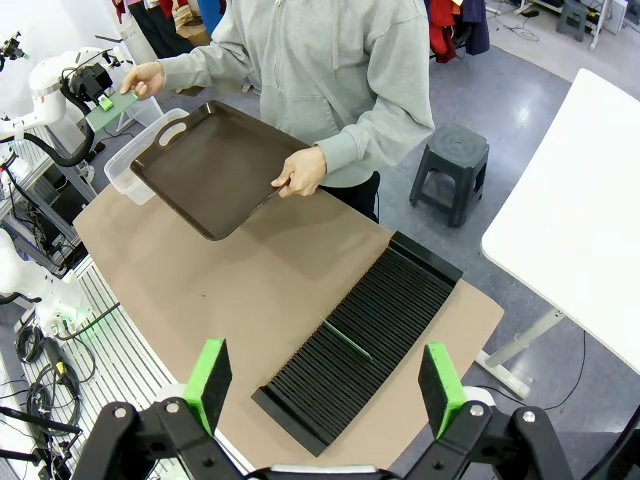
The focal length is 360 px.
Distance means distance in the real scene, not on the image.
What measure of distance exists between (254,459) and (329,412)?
188 mm

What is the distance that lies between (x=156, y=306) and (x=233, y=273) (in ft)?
0.728

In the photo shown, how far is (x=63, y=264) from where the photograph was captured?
189.3cm

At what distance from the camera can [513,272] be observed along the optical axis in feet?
2.461

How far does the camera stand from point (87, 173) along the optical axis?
2414 millimetres

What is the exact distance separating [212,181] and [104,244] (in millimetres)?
498

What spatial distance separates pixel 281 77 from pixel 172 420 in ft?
2.549

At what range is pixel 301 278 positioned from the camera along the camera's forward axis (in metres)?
0.817

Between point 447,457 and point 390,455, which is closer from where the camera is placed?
point 447,457

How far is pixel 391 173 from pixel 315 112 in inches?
53.27

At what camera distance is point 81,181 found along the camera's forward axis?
182.7 centimetres

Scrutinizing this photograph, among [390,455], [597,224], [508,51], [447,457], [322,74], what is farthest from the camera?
[508,51]

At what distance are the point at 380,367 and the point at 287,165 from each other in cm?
43.3

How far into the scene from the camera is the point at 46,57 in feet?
6.968

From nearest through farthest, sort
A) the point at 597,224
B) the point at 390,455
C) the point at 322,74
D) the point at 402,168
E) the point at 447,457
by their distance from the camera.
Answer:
the point at 447,457 → the point at 390,455 → the point at 322,74 → the point at 597,224 → the point at 402,168

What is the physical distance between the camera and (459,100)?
230.1 cm

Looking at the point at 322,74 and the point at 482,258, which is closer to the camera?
the point at 322,74

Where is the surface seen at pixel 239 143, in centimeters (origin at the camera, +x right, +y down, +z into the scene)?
(-18.9, -25.4, 79.9)

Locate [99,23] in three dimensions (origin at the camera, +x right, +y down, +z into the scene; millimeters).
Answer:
(-1472, -1524, 1702)

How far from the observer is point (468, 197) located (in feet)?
5.284

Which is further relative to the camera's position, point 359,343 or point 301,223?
point 301,223

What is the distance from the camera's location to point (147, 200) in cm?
101.2

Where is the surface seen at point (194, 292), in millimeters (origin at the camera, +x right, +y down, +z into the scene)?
(-308, 101, 838)
